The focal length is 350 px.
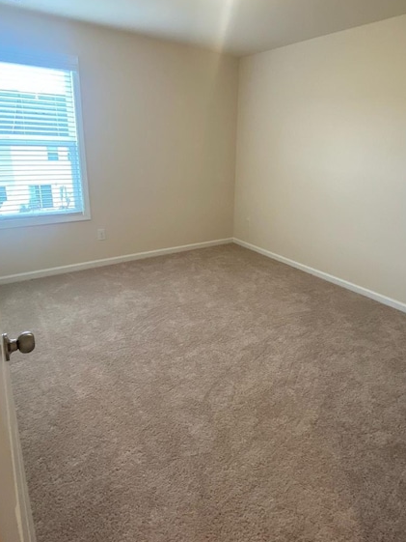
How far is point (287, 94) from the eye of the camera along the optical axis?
355 centimetres

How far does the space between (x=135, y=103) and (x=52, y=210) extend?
1405 millimetres

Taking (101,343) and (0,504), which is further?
(101,343)

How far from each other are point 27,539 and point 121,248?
135 inches

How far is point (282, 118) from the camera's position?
3687 millimetres

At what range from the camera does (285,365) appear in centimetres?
230

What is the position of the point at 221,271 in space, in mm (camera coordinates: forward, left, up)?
(3860, -220, 21)

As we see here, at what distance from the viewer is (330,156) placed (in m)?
3.29

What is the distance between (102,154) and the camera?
3.62 m

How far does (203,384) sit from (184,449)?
1.50 ft

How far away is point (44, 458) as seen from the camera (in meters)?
1.73

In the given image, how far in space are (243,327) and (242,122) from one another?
277 centimetres

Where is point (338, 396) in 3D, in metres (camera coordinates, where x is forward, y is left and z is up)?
(2.03, -0.79, -0.71)

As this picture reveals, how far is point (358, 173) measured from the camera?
3.07 meters

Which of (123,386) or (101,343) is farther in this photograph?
(101,343)

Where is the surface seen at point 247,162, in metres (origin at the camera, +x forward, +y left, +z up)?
(4.32, -0.59, 1.41)

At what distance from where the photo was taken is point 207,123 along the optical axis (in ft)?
13.4

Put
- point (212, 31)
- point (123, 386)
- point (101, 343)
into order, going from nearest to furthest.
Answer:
point (123, 386)
point (101, 343)
point (212, 31)

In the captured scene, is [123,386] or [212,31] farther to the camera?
[212,31]

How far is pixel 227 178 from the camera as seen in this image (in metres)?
4.50

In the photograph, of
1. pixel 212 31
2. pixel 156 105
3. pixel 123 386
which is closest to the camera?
pixel 123 386

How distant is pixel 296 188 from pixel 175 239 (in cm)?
163

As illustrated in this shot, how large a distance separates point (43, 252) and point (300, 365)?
2.75m
